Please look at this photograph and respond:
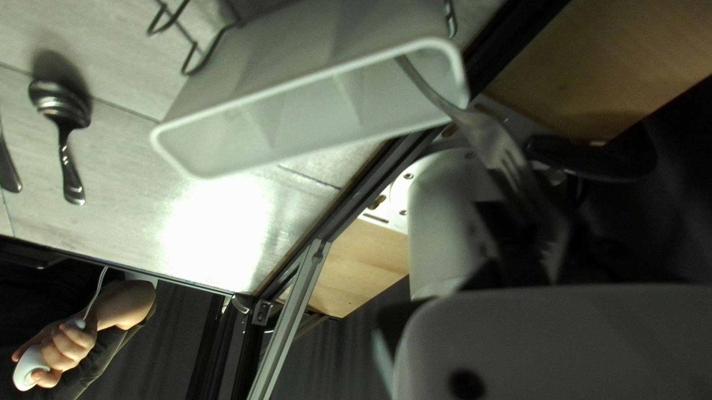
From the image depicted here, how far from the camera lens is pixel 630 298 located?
0.081 meters

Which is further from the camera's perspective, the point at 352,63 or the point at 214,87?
the point at 214,87

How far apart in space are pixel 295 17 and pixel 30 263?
0.515 metres

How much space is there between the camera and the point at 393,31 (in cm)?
16.1

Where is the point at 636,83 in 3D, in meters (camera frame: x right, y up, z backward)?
(0.197, 0.079, -0.276)

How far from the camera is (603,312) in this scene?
3.06 inches

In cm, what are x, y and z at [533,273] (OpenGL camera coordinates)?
(4.8, -2.0, -10.7)

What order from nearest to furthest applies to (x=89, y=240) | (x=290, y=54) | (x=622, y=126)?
1. (x=290, y=54)
2. (x=622, y=126)
3. (x=89, y=240)

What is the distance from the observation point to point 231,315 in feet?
7.883

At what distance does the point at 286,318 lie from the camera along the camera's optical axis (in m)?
0.445

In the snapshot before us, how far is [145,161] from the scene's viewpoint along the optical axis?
369 mm

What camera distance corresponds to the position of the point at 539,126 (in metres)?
0.311

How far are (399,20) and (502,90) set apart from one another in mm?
150

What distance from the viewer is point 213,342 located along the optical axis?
2293 millimetres

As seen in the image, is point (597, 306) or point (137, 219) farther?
point (137, 219)

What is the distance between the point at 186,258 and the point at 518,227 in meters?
0.480
